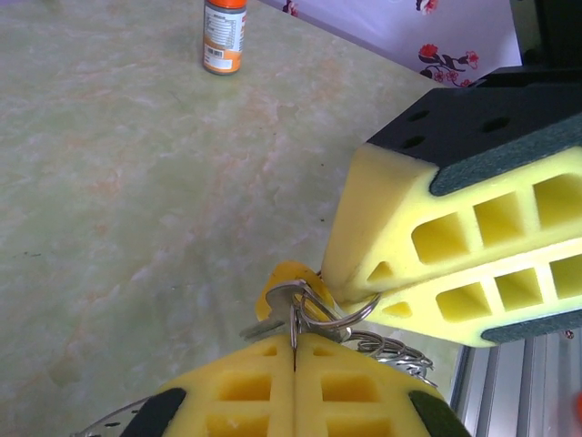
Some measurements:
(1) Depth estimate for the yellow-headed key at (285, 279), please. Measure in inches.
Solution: Roughly 4.2 in
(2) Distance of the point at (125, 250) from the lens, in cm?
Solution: Roughly 29.8 cm
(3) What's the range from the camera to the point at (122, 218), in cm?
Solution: Roughly 31.8 cm
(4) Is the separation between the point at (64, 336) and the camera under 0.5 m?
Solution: Yes
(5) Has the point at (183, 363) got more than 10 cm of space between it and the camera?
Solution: Yes
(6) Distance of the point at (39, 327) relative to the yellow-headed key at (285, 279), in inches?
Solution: Roughly 9.1 in
